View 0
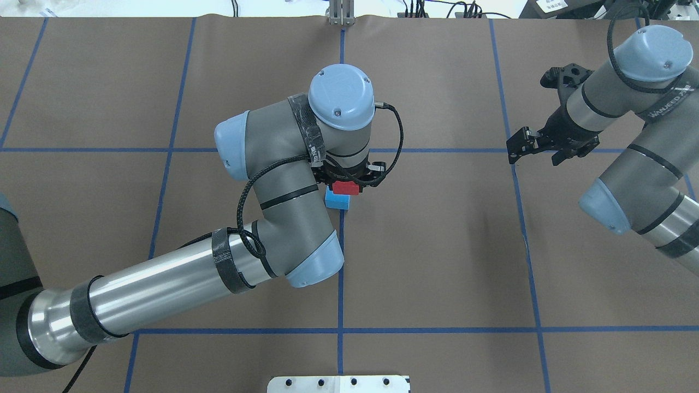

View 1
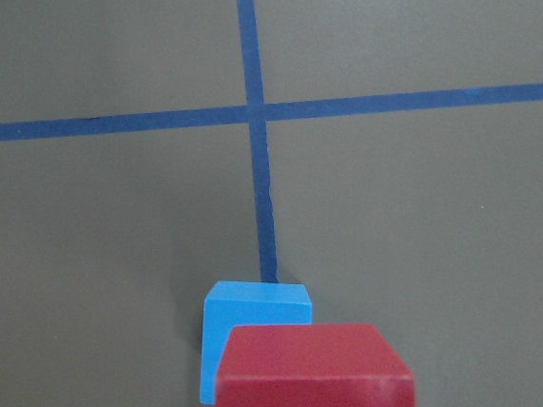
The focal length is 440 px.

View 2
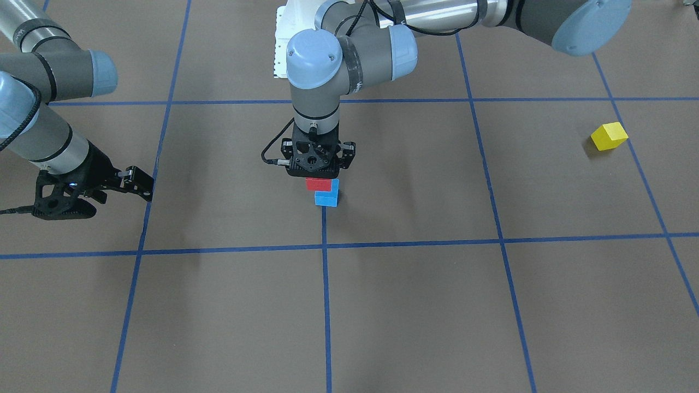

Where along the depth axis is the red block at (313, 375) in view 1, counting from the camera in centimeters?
11.9 centimetres
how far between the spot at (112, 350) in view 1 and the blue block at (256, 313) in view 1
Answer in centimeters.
10.3 centimetres
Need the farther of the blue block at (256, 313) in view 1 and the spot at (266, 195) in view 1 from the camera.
the spot at (266, 195) in view 1
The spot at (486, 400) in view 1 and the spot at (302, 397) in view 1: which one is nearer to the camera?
the spot at (302, 397) in view 1
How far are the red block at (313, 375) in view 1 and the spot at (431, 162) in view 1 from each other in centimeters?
17.4 centimetres
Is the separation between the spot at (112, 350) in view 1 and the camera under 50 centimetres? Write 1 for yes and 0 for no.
1
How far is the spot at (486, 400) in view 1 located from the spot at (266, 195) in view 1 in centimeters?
17.4 centimetres
